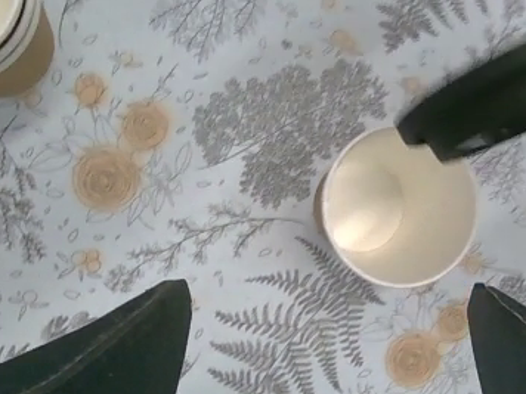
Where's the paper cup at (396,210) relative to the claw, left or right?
I'm going with right.
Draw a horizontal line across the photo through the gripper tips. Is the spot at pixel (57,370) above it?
No.
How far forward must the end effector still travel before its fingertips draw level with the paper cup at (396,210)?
About 185 mm.
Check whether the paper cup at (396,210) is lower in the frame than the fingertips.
No.
